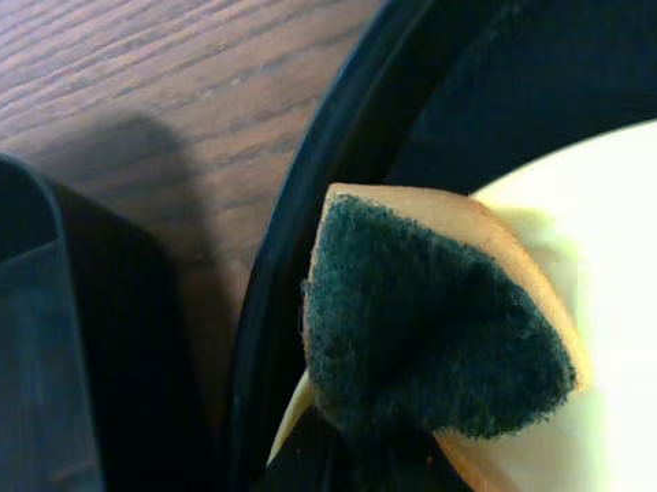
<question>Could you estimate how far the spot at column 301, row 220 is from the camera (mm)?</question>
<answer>About 101 mm</answer>
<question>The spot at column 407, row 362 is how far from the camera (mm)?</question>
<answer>About 80 mm</answer>
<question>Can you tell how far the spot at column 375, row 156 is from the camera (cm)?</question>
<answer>About 10.4 cm</answer>
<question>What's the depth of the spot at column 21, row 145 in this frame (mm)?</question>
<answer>About 147 mm</answer>
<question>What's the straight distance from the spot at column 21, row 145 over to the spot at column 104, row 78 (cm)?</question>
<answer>About 3.5 cm</answer>
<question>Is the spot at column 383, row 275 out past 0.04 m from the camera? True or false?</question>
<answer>True</answer>
